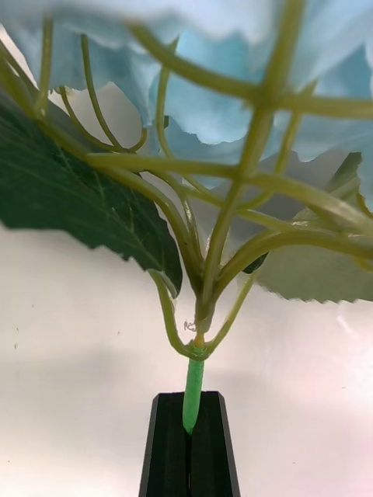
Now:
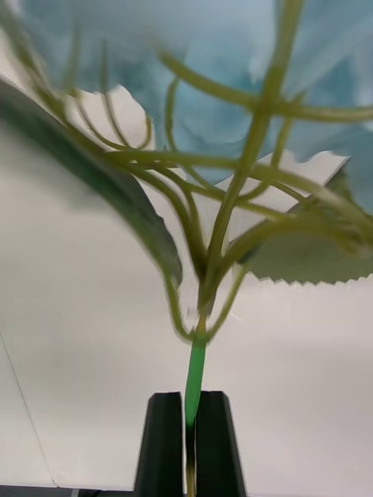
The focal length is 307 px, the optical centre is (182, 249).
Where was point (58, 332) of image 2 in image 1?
[34, 291]
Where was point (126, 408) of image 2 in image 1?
[112, 433]
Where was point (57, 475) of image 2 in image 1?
out of view
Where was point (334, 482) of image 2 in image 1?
out of view
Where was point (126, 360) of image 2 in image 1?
[139, 360]
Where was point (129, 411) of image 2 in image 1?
[115, 440]
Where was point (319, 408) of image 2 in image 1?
out of view
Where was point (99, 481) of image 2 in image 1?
out of view
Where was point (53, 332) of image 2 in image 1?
[23, 289]
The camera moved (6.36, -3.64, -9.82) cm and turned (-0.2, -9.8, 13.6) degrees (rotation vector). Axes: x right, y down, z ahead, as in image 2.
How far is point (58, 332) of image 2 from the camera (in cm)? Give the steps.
Same point in image 1: (34, 291)
Lens distortion: small
Corrected for the turn = (34, 291) rotated by (0.2, 9.8, -13.6) degrees = (107, 313)
Shift in x = 107 - 58 = 49 px
Pixels from centre = 107 - 182 = -75 px
Depth = (focal length · move right - pixels from centre · move ahead) / shift = (307 · 6.36 - (-75) · (-9.82)) / 49 = (1952.52 - 736.5) / 49 = 1216.02 / 49 = 24.8 cm
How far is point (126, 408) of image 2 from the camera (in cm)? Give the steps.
Same point in image 1: (112, 433)
Lens distortion: small
Corrected for the turn = (112, 433) rotated by (0.2, 9.8, -13.6) degrees = (209, 434)
Shift in x = 209 - 126 = 83 px
Pixels from centre = 209 - 182 = 27 px
Depth = (focal length · move right - pixels from centre · move ahead) / shift = (307 · 6.36 - 27 · (-9.82)) / 83 = (1952.52 - (-265.14)) / 83 = 2217.66 / 83 = 26.7 cm
